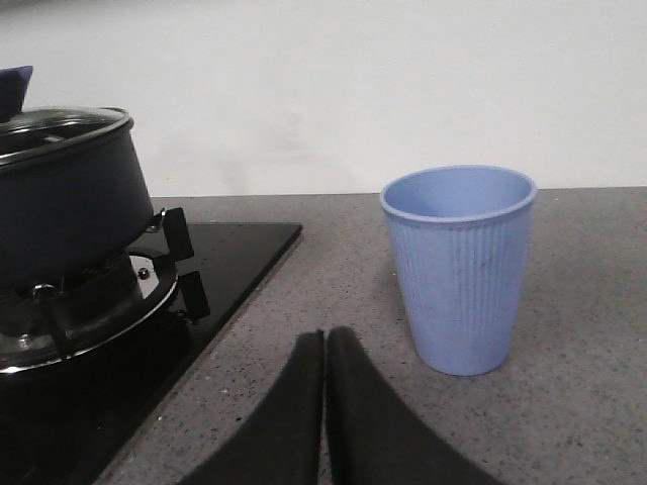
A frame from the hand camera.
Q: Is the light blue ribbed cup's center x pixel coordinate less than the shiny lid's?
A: No.
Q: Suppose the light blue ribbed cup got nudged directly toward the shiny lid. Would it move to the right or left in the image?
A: Left.
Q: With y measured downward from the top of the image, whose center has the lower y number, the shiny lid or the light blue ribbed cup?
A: The shiny lid.
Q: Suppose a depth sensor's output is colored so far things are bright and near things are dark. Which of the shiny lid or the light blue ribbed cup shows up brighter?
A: The shiny lid.
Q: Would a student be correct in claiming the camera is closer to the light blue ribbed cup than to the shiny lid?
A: Yes.
